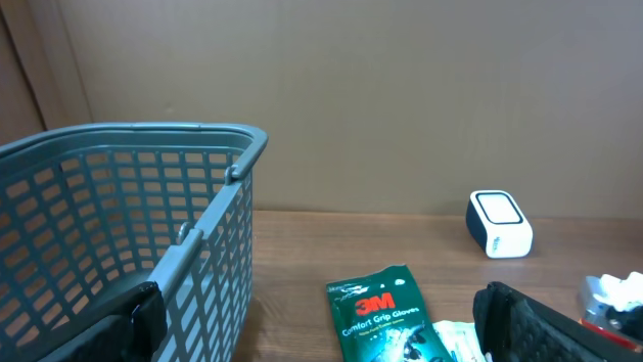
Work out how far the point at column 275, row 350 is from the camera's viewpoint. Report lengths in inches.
18.0

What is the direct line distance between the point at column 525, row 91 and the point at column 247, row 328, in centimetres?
66.2

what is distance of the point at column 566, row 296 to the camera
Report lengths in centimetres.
53.5

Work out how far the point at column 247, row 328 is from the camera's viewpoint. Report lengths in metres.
0.490

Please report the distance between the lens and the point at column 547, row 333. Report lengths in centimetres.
6.9

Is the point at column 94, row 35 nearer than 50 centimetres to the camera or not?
nope

